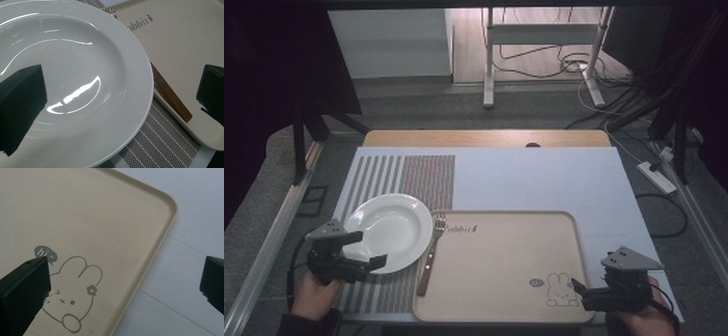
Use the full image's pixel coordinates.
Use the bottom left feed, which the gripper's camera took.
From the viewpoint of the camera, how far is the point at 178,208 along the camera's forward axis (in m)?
0.248

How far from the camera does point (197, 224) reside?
0.775 ft

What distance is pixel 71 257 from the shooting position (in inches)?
7.40

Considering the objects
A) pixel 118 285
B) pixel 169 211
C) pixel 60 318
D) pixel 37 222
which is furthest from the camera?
pixel 169 211

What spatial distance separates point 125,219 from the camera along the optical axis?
0.224 metres

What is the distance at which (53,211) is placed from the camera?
21.9 cm

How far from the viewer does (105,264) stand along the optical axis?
188mm

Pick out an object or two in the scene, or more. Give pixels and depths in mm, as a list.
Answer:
- printed rabbit drawing (71, 300): 164 mm

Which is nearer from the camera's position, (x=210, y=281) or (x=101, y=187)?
(x=210, y=281)

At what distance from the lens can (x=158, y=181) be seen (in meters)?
0.276

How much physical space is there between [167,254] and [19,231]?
0.649 ft

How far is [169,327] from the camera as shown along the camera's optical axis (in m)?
0.162

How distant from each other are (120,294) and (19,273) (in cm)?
12.3

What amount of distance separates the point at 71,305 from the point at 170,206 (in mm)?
206

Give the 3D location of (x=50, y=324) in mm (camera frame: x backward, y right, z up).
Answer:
(-152, -62, -73)

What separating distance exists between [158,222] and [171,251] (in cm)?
4.9

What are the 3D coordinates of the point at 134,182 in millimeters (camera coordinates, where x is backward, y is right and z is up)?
(-256, 37, 118)

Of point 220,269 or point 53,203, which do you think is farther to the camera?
point 53,203
